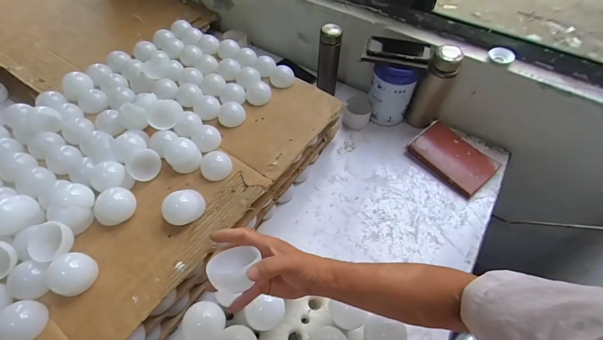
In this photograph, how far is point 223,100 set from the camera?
2.593 ft

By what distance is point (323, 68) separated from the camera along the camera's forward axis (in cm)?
95.4

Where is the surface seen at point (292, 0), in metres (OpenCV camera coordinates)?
(-0.028, -0.548, 1.008)

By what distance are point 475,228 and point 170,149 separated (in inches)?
28.99

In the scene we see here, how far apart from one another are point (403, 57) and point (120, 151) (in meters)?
0.700

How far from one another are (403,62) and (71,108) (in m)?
0.823

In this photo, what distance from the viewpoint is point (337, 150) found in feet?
2.969

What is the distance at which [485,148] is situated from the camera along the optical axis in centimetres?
89.5

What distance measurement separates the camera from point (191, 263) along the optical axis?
0.562m

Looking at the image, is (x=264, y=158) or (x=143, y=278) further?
(x=264, y=158)

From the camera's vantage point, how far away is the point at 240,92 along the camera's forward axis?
2.618 ft

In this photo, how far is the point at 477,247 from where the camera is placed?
0.737 meters

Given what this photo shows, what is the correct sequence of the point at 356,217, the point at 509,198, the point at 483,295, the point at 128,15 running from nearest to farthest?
1. the point at 483,295
2. the point at 356,217
3. the point at 509,198
4. the point at 128,15

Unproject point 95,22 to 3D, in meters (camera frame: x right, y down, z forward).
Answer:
(-0.735, -0.528, 1.114)

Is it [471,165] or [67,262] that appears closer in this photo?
[67,262]

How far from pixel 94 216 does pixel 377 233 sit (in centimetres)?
60.2

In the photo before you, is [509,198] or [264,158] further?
[509,198]

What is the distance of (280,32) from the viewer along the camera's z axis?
1.118 m

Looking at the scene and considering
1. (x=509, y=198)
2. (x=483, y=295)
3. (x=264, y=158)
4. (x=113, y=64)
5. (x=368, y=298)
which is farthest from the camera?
(x=509, y=198)

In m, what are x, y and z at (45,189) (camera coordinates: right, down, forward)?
(-0.508, 0.039, 0.618)

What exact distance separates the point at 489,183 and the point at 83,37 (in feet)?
4.455

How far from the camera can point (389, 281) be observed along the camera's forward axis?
1.323 ft

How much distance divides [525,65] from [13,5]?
1.702m
